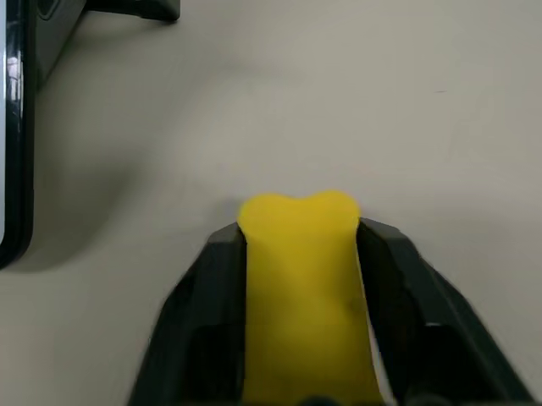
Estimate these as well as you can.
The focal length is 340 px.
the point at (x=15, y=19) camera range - 0.081 meters
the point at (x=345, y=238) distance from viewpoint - 0.089 meters
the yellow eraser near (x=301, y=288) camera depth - 0.083 meters
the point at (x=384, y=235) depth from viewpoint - 0.078 meters
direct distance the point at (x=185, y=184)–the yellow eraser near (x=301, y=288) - 0.057 meters
